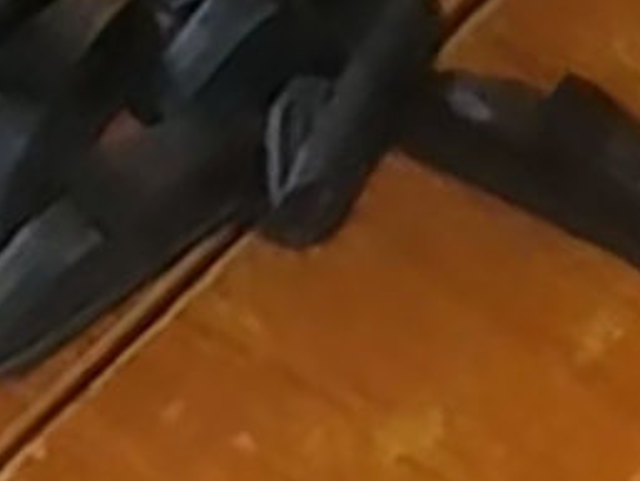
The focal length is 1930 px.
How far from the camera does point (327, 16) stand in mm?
416

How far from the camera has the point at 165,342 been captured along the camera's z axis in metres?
0.387

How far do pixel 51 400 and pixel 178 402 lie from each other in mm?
25

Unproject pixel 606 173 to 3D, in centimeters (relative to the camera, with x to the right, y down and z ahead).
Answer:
(5.8, -1.4, 39.0)

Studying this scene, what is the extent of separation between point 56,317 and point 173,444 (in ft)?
0.113

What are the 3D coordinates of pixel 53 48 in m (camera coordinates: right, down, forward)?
(-0.055, -0.040, 0.408)

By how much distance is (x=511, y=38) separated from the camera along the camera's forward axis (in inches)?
17.17

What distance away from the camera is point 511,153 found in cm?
39.3

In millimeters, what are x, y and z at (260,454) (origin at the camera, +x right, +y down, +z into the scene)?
(-11, 41, 373)

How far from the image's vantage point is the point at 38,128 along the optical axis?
399 millimetres

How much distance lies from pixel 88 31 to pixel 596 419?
5.36 inches

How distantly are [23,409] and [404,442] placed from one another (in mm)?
74

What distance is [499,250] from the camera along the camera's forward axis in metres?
0.402

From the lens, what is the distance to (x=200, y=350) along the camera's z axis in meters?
0.387

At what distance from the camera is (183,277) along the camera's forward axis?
39.6 cm

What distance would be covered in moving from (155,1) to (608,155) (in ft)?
0.362

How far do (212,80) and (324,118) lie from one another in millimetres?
30

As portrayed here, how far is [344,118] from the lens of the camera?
1.286 ft
